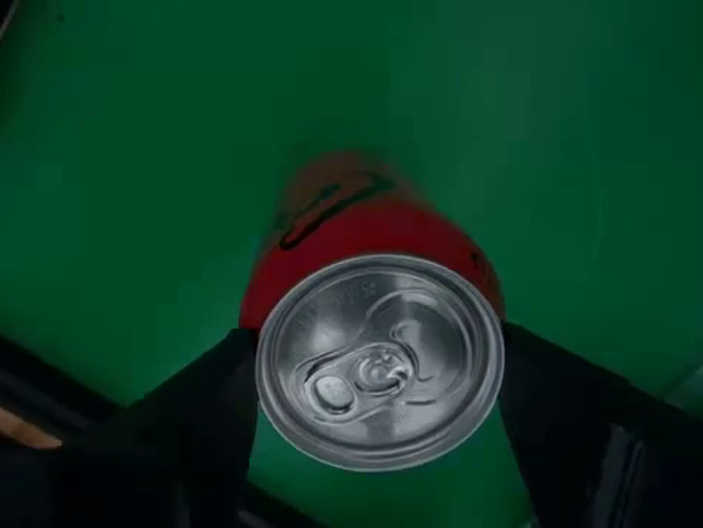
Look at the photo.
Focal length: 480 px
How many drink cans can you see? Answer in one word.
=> One
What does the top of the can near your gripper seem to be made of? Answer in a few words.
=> Shiny silver metal
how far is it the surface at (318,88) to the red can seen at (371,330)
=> 5.3 inches.
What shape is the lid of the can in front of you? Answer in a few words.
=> Round, like a disc
